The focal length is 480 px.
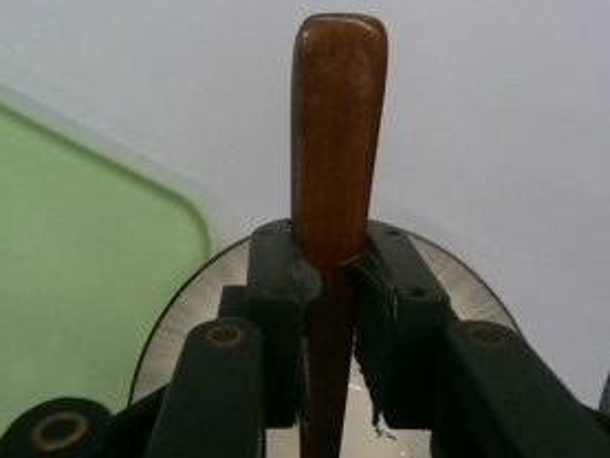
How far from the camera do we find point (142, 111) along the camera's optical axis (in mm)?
258

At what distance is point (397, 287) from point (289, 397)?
2.5 centimetres

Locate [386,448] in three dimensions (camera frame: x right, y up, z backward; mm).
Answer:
(36, -97, -211)

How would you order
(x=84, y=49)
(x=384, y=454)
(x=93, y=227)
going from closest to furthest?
(x=384, y=454) → (x=93, y=227) → (x=84, y=49)

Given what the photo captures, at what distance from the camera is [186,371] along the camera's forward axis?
2.51 inches

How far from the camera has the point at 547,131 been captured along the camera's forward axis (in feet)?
0.886

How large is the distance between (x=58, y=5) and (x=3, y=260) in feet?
0.488

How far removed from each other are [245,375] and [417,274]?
3.7cm

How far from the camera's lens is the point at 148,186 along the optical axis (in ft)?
0.804

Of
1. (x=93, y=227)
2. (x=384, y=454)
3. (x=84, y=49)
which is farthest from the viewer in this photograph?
(x=84, y=49)

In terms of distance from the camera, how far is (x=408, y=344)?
0.077 metres

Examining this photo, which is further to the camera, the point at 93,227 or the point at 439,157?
the point at 439,157

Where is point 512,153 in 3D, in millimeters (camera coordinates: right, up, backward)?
(113, 41, -267)

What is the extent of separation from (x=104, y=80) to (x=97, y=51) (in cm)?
1.8

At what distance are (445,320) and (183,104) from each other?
22.0 cm

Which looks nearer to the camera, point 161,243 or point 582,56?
point 161,243

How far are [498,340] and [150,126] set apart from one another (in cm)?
22.8

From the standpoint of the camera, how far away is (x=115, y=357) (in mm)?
230

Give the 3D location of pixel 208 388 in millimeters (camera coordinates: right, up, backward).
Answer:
(-12, -20, -60)

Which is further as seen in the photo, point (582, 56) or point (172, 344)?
point (582, 56)

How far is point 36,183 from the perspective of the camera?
24.4cm

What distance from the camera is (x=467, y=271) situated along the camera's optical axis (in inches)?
8.67

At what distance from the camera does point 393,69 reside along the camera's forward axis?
0.272 metres
